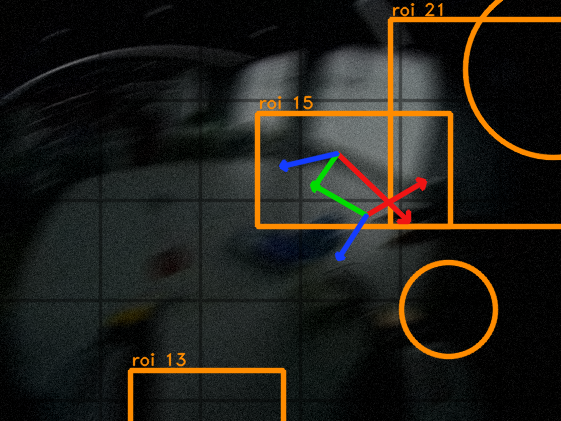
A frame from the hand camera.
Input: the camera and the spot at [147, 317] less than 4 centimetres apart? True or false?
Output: false
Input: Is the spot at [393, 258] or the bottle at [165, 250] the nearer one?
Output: the bottle at [165, 250]
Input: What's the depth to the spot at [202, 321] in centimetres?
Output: about 23.8 centimetres
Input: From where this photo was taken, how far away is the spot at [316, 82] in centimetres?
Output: about 236.8 centimetres
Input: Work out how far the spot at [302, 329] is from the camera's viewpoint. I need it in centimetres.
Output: about 25.3 centimetres
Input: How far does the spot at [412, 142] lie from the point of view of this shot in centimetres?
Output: about 154.3 centimetres
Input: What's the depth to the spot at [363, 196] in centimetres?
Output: about 86.2 centimetres
